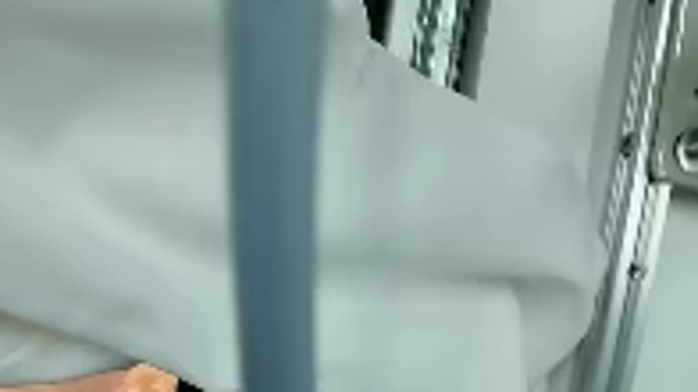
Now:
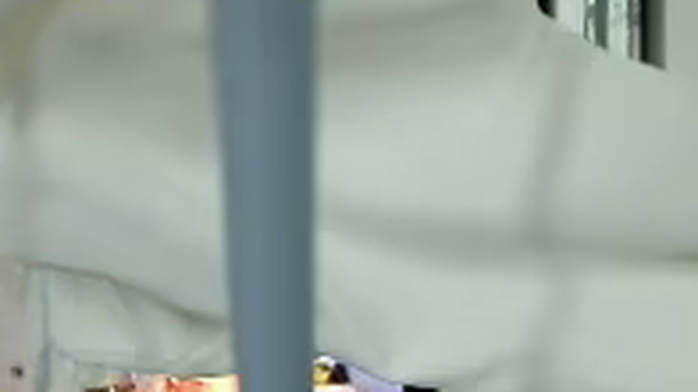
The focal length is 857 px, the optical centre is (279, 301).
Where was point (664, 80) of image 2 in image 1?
[471, 108]
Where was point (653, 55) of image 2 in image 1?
[465, 85]
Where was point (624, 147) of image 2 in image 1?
[430, 161]
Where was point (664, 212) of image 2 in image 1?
[453, 226]
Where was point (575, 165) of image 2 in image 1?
[386, 168]
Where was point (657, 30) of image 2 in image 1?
[471, 64]
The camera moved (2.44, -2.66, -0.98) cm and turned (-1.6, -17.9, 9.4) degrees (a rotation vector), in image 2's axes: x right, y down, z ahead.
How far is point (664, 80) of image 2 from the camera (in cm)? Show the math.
Same point in image 1: (471, 108)
Lens distortion: small
Corrected for the turn = (471, 108) rotated by (1.6, 17.9, -9.4) degrees = (742, 0)
Disparity in y = 0 - 80 = -80 px
Pixels from centre = 0 - 301 = -301 px
Depth = (focal length * move down - pixels from centre * move ahead) / disparity = (857 * (-2.66) - (-301) * (-0.98)) / (-80) = (-2279.62 - 294.98) / (-80) = -2574.6 / (-80) = 32.2 cm
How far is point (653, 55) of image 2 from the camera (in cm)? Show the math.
Same point in image 1: (465, 85)
Lens distortion: small
Corrected for the turn = (465, 85) rotated by (1.6, 17.9, -9.4) degrees = (731, -24)
Disparity in y = -24 - 55 = -79 px
Pixels from centre = -24 - 301 = -325 px
Depth = (focal length * move down - pixels from centre * move ahead) / disparity = (857 * (-2.66) - (-325) * (-0.98)) / (-79) = (-2279.62 - 318.5) / (-79) = -2598.12 / (-79) = 32.9 cm
